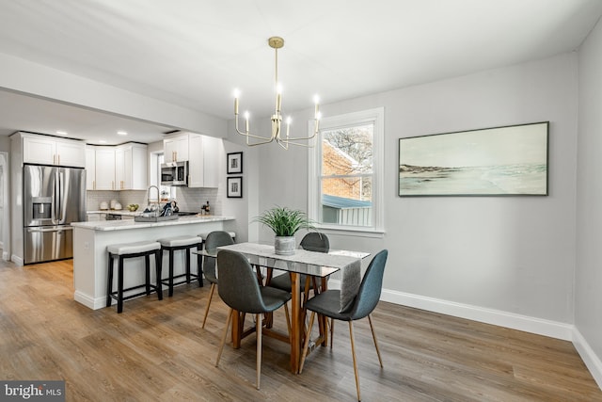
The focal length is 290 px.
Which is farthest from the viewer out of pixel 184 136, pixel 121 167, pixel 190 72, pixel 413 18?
pixel 121 167

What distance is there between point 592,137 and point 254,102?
3387 millimetres

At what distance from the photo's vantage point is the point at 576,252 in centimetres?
256

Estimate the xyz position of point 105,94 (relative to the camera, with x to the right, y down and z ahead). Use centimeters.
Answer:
(-215, -117, 321)

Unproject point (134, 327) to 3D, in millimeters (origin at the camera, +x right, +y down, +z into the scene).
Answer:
(-1637, 1243, 2877)

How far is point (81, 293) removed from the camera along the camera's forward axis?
11.5 ft

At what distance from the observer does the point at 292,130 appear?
4.30 m

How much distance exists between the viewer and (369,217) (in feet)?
12.3

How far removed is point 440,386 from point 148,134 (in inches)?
234

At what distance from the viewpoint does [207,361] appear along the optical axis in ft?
7.52

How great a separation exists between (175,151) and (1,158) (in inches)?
153

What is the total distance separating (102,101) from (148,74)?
2.18ft

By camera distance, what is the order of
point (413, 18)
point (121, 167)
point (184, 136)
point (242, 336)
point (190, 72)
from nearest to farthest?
point (413, 18)
point (242, 336)
point (190, 72)
point (184, 136)
point (121, 167)

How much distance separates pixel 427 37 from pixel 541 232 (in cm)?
204

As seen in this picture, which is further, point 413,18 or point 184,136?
point 184,136

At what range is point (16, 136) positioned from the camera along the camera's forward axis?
5.50 metres

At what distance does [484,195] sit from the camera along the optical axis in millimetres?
2938

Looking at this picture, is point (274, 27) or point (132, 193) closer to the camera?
point (274, 27)

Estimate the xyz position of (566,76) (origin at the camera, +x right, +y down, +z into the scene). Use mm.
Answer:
(2352, -1099, 2582)

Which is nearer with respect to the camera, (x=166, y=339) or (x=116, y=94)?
(x=166, y=339)

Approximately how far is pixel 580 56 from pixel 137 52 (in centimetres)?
378

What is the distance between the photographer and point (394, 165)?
348 centimetres

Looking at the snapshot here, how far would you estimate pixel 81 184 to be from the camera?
6.10m
